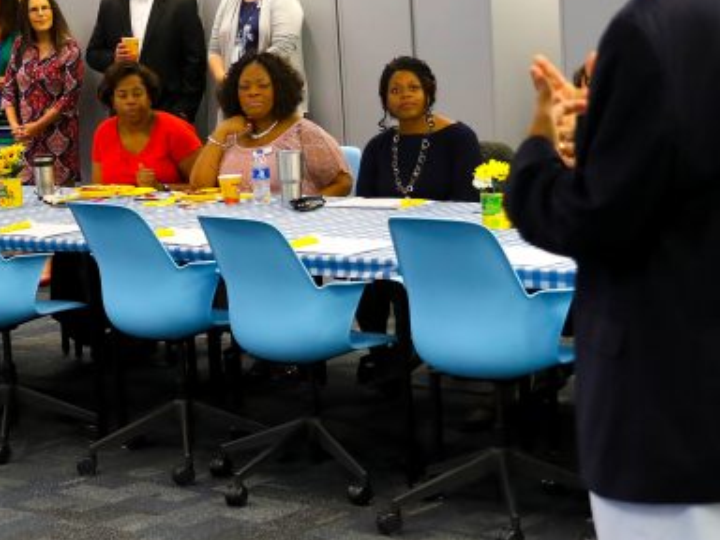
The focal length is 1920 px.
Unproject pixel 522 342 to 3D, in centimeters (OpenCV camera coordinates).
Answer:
(44, 20, 528)

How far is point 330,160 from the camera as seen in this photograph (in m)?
7.45

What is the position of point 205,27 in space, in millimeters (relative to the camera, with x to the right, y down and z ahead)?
(-880, -1377, 10957)

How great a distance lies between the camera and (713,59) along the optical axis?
254 centimetres

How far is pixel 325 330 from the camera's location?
18.9 feet

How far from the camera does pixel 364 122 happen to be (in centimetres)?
1024

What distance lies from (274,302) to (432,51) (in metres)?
4.32

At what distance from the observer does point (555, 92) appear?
2762 millimetres

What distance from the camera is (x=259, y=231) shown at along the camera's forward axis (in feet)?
18.6

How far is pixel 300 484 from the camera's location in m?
6.05

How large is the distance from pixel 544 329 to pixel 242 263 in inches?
40.5

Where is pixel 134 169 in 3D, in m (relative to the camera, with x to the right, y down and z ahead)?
(-0.93, -0.41, 7.92)

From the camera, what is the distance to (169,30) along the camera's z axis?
10.2 m

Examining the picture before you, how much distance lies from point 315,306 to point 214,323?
612 mm

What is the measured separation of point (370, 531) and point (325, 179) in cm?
222

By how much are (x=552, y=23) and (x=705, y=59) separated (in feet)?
24.8

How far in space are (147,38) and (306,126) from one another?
302cm

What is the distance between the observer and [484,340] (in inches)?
210
